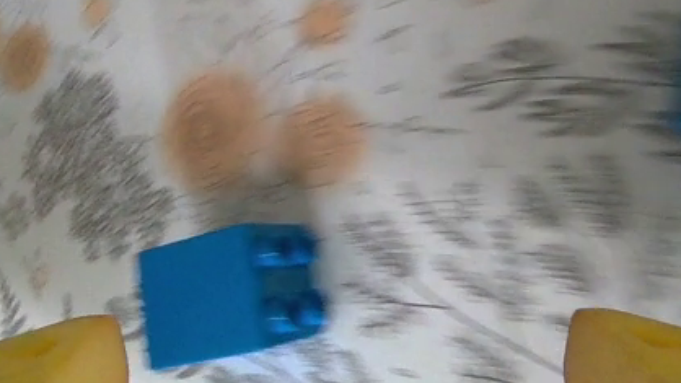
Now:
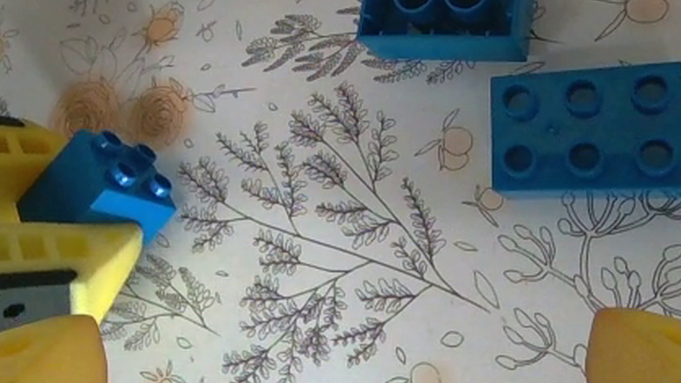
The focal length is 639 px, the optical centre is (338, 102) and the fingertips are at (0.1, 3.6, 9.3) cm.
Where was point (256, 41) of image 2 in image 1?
[468, 66]
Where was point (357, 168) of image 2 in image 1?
[618, 277]
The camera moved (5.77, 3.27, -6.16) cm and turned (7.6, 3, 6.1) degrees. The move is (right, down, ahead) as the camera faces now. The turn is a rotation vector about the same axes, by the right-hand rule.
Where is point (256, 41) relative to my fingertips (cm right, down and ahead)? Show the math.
In image 1: (468, 66)
Lens distortion: small
Corrected for the turn = (468, 66) rotated by (-7.6, -3, -6.1) degrees = (433, 139)
Parallax in x = 433 - 256 = 177 px
Pixels from centre = 433 - 338 = 95 px
Depth = (focal length * move right - pixels from centre * move ahead) / parallax = (639 * 5.77 - 95 * (-6.16)) / 177 = (3687.03 - (-585.2)) / 177 = 4272.23 / 177 = 24.1 cm
Right of the camera = (x - centre x) * depth / focal length = (256 - 338) * 24.1 / 639 = -3.1 cm
Down from the camera = (y - centre y) * depth / focal length = (41 - 102) * 24.1 / 639 = -2.3 cm
From the fingertips = (right, down, depth) - fingertips = (-3.1, -2.3, 24.1) - (0.1, 3.6, 9.3) = (-3.2, -5.9, 14.8) cm
Would closing now pinch that exact spot? no
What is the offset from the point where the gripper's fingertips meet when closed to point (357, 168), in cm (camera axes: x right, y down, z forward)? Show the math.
In image 1: (618, 277)
Lens distortion: small
Corrected for the turn = (618, 277) rotated by (-7.6, -3, -6.1) degrees = (612, 336)
Parallax in x = 612 - 357 = 255 px
Pixels from centre = 612 - 338 = 274 px
Depth = (focal length * move right - pixels from centre * move ahead) / parallax = (639 * 5.77 - 274 * (-6.16)) / 255 = (3687.03 - (-1687.84)) / 255 = 5374.87 / 255 = 21.1 cm
Right of the camera = (x - centre x) * depth / focal length = (357 - 338) * 21.1 / 639 = 0.6 cm
Down from the camera = (y - centre y) * depth / focal length = (168 - 102) * 21.1 / 639 = 2.2 cm
From the fingertips = (right, down, depth) - fingertips = (0.6, 2.2, 21.1) - (0.1, 3.6, 9.3) = (0.5, -1.4, 11.8) cm
Would closing now pinch that exact spot? no
